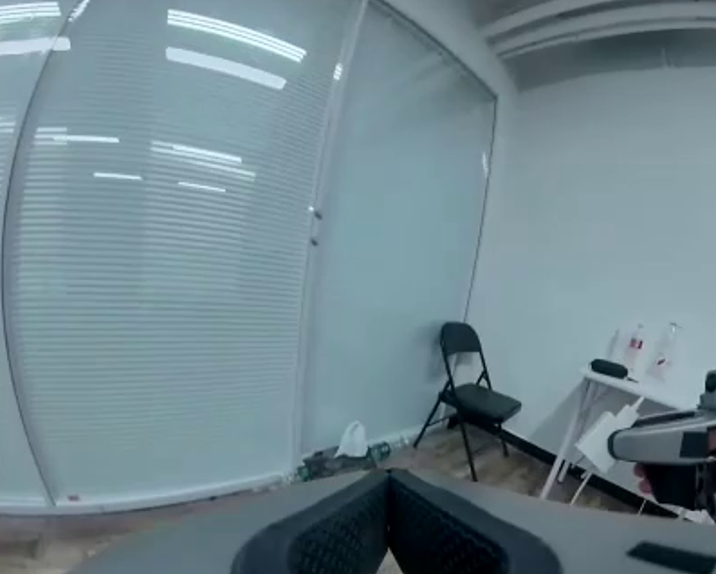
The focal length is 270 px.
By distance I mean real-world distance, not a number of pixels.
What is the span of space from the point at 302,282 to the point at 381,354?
577 millimetres

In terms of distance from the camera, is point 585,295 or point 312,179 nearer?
point 312,179

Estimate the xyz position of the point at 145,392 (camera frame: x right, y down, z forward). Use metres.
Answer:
(-0.777, 0.345, 0.808)

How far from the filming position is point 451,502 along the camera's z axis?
63mm

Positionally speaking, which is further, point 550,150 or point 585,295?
point 550,150

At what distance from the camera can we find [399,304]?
4.609 feet

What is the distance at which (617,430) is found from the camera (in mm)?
141

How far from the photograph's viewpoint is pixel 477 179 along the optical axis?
1641 mm

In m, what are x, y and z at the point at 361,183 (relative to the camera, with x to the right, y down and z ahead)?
(0.012, -0.465, 1.210)

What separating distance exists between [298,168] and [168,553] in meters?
1.154

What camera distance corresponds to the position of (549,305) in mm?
1448

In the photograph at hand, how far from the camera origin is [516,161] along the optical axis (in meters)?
1.715

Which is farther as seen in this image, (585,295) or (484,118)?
(484,118)

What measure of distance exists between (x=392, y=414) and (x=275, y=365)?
80.0 cm

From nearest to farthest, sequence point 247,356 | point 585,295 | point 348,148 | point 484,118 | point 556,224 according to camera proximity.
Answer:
1. point 247,356
2. point 348,148
3. point 585,295
4. point 556,224
5. point 484,118

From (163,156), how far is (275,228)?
0.464 m

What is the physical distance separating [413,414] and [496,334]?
2.594 feet

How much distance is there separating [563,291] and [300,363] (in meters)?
1.542

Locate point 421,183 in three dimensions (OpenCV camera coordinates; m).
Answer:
(0.320, -0.551, 1.391)

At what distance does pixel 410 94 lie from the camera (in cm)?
128.9

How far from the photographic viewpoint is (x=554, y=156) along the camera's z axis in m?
1.502

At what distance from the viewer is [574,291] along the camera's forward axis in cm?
133.4

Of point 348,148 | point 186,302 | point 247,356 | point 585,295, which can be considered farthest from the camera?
point 585,295
